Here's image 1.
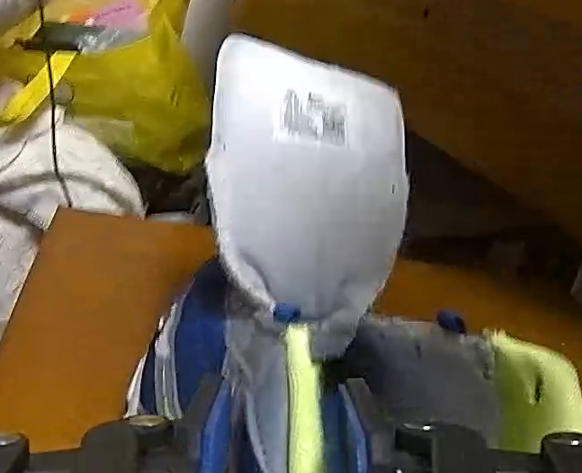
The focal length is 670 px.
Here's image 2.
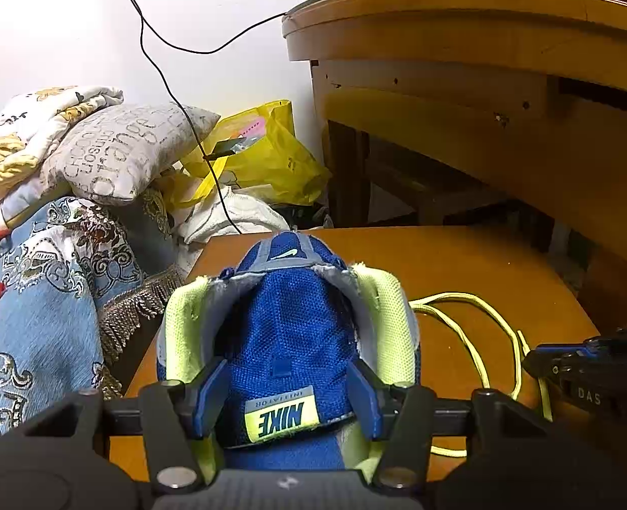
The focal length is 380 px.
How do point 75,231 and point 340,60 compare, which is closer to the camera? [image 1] Point 75,231 is closest.
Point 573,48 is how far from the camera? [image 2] I'd say 19.9 cm.
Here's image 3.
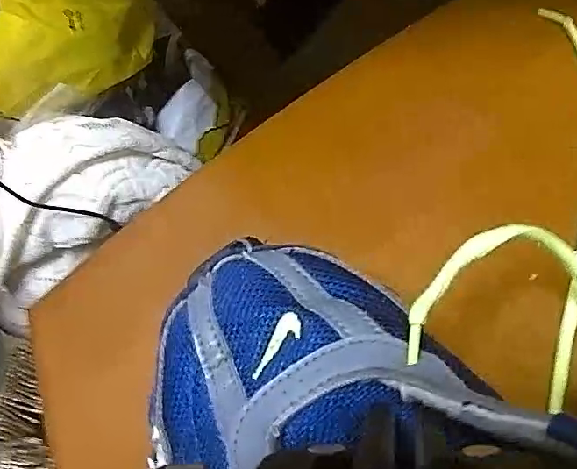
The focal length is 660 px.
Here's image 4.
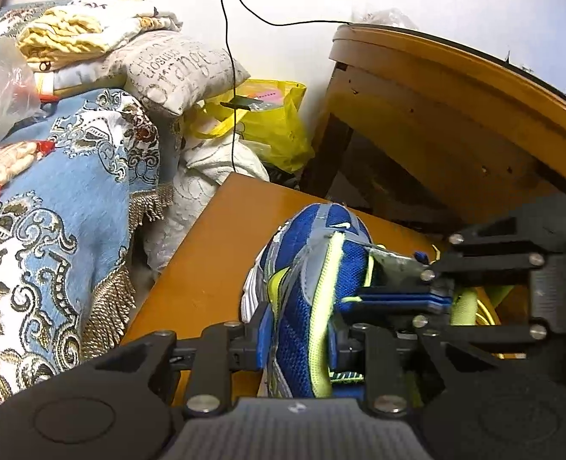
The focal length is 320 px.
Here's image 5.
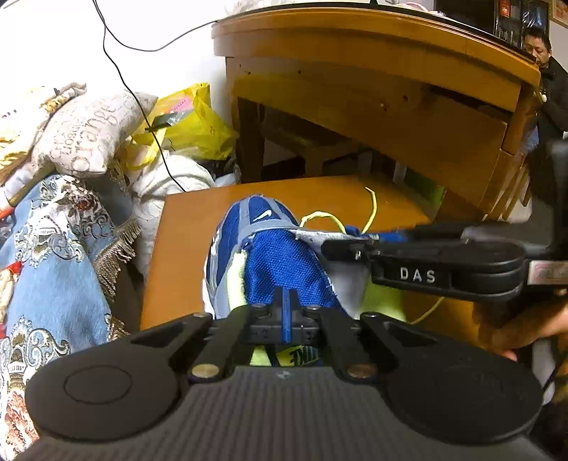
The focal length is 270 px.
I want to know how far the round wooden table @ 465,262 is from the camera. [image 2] Its depth is about 37.5 cm.
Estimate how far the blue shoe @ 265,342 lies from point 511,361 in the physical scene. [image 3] Just about 9.7 cm.
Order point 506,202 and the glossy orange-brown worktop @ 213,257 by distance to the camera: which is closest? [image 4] The glossy orange-brown worktop @ 213,257 is closest.
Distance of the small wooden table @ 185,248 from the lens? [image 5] That's 31.6 cm.
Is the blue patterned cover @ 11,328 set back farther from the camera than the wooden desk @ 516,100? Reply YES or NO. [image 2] NO.
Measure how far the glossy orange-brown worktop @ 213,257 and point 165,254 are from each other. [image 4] Best guess: 51.2 cm.
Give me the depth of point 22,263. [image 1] 70.3 cm or so.
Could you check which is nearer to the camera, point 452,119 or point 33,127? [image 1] Point 452,119, by the look of it.
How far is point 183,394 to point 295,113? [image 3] Roughly 20.1 cm in a straight line.
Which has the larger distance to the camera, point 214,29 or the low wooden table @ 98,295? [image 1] I'd go with point 214,29.
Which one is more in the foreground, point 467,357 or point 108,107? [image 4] Point 467,357 sits closer.
